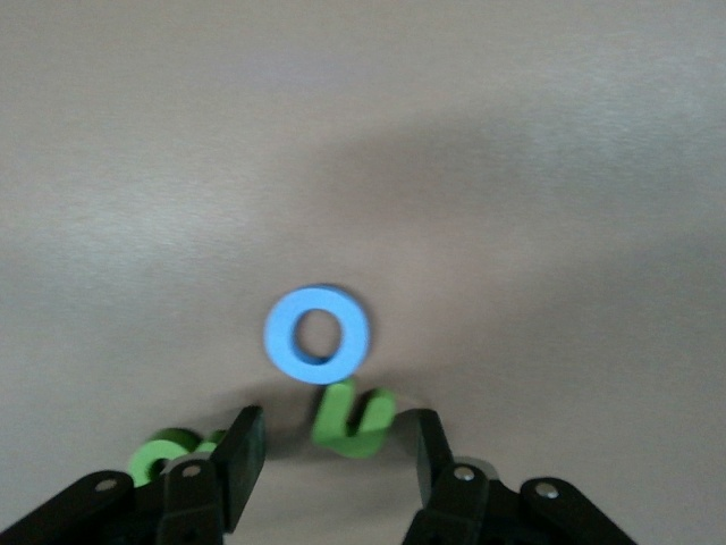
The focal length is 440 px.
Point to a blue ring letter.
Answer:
(317, 334)

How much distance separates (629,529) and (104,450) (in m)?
0.191

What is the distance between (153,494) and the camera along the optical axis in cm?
11.0

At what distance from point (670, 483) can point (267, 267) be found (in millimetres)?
160

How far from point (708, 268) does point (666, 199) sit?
0.027 metres

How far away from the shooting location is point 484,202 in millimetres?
140

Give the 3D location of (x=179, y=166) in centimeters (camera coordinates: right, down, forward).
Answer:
(-5.9, -3.5, 13.9)

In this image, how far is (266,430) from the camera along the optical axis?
153 millimetres

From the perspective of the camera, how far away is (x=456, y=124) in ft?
0.447

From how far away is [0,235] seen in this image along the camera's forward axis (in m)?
0.143

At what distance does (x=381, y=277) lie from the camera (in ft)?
0.473

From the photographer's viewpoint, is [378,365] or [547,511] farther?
[378,365]

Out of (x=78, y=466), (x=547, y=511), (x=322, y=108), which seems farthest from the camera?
(x=78, y=466)

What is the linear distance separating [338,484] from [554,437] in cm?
7.8

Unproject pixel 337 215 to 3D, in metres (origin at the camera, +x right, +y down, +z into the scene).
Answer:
(-0.009, -0.020, 0.141)

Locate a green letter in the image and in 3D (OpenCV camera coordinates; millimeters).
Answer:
[336,412], at (-10, 45, 145)

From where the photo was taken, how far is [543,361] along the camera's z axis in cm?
14.8

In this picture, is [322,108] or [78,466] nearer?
[322,108]

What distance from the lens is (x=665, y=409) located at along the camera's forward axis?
150 mm
